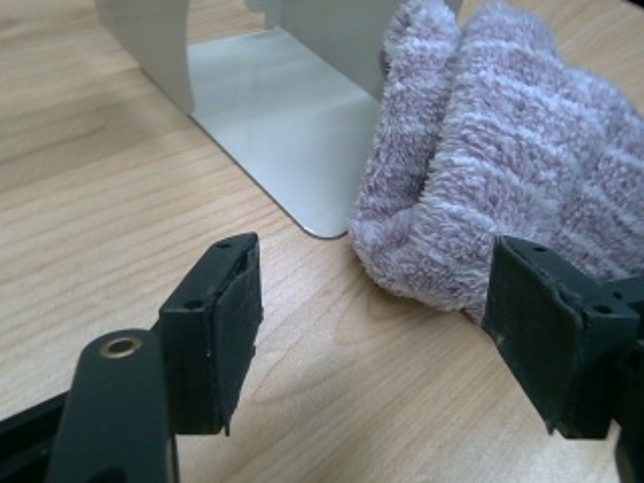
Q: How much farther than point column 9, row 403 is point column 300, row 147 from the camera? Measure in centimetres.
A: 7.9cm.
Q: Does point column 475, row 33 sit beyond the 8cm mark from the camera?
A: yes
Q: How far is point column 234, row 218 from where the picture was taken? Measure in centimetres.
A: 16.0cm, roughly.
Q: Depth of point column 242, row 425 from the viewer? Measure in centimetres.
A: I'd estimate 11.6cm.
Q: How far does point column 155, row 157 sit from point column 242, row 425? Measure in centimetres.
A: The distance is about 10.9cm.
